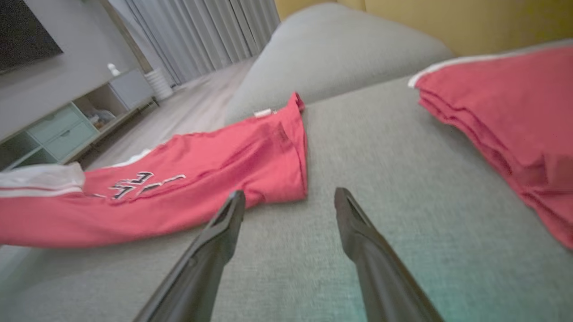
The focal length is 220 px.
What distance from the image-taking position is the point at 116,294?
16.6cm

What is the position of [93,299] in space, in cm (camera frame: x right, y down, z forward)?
(-15.6, 9.8, 17.1)

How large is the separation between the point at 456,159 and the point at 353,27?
2.393 ft

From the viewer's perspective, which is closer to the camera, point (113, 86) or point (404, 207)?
point (404, 207)

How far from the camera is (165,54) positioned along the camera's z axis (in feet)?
10.893

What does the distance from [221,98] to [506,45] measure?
199.2 centimetres

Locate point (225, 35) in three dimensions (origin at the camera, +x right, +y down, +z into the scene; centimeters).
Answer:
(-88.4, -206.6, 314.1)

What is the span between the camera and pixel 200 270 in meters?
0.067

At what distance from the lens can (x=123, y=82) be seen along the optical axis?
227.1 cm

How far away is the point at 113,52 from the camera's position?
101.68 inches

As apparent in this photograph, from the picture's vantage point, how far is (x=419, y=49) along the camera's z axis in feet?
1.462

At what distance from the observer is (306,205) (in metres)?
0.164

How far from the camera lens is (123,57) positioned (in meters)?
2.709

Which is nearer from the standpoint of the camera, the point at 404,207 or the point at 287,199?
the point at 404,207

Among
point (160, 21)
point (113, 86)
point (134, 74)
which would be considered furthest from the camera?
point (160, 21)

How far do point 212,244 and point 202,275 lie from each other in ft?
0.040

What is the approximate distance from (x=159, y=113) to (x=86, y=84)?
2.445 ft

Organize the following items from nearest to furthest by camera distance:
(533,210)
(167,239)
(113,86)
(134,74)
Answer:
(533,210) < (167,239) < (113,86) < (134,74)

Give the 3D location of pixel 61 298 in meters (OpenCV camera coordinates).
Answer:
(-0.201, 0.107, 0.185)

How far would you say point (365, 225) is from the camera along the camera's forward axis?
8.3cm

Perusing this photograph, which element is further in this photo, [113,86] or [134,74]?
[134,74]

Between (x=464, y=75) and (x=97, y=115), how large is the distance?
2852 millimetres

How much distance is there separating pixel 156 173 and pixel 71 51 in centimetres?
301.2
